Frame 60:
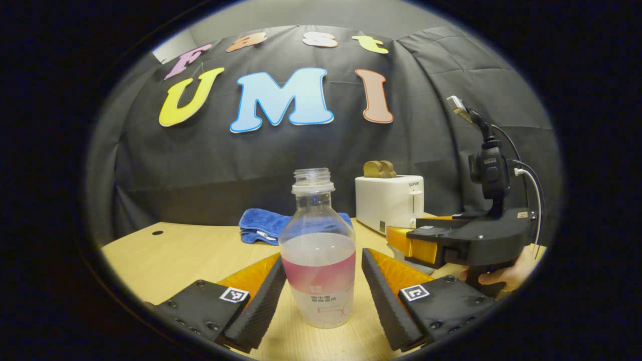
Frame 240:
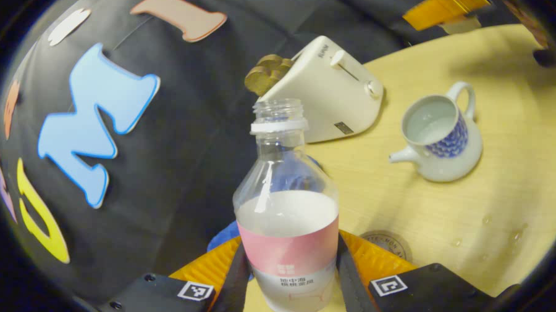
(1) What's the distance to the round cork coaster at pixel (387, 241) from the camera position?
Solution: 0.172 metres
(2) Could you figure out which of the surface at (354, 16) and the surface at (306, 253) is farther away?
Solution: the surface at (354, 16)
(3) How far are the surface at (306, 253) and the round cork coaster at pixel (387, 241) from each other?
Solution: 0.142 metres
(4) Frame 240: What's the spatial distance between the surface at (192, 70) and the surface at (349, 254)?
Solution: 0.447 metres
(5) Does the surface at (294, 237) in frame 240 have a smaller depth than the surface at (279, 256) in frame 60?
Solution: yes
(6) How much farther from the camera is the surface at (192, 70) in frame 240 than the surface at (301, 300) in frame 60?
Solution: 0.256 metres
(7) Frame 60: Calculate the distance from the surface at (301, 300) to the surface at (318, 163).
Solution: 0.465 metres
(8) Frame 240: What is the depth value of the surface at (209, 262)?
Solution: 0.093 metres
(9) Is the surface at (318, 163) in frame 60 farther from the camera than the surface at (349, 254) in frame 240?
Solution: yes
